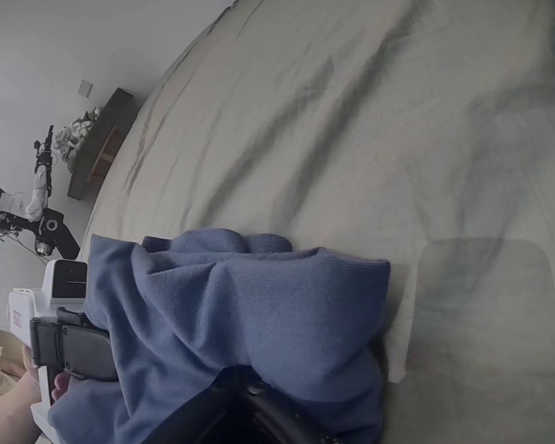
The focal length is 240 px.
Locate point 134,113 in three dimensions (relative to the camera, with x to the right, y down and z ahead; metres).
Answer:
(-1.061, -0.893, 1.576)

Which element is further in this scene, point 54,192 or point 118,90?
point 54,192

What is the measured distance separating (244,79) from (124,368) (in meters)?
0.27

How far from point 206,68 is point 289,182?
1.371ft

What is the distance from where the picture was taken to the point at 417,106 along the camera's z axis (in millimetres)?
89

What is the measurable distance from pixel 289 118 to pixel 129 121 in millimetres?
1900

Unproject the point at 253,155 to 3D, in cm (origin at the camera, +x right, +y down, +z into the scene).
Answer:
(-1.5, -4.3, 15.4)

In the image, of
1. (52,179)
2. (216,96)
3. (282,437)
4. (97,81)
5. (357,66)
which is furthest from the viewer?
(52,179)

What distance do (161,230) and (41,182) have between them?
1.51 metres

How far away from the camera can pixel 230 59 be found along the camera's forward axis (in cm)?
32.3

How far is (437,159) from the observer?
0.08 meters

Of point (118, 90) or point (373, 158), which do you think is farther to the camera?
point (118, 90)

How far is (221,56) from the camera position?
37.5cm

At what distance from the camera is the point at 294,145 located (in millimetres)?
131

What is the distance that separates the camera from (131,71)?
124.6 cm

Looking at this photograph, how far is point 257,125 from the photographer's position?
16.8 cm

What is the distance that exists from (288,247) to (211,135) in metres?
0.16

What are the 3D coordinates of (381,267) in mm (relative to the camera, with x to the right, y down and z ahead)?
(31, 12, 68)

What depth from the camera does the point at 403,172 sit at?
83mm

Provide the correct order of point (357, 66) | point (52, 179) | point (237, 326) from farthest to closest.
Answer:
point (52, 179) > point (357, 66) > point (237, 326)

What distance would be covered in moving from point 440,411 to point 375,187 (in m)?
0.08

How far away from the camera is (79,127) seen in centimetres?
127.2

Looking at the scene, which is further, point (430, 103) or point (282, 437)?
point (430, 103)
